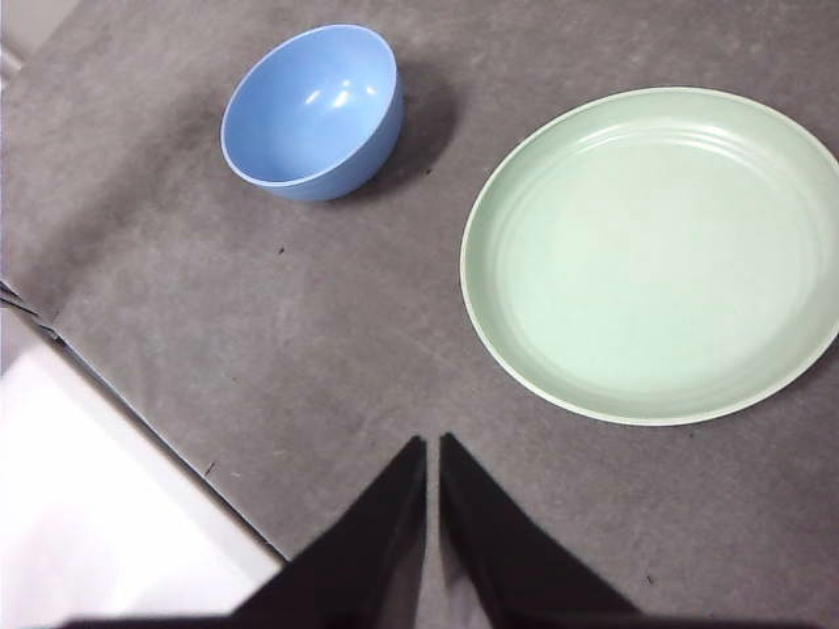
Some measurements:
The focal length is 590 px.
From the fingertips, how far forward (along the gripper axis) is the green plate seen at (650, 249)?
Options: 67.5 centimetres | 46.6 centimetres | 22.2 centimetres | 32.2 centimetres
22.2 centimetres
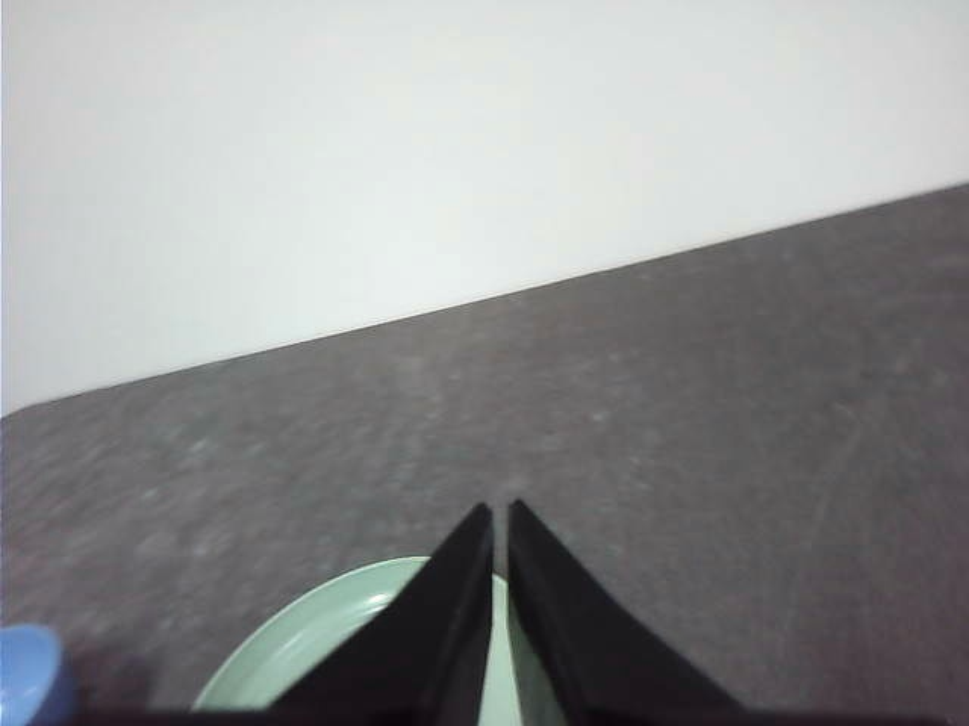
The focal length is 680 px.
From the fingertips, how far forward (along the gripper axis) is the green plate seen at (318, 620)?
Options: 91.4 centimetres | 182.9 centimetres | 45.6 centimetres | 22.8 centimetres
22.8 centimetres
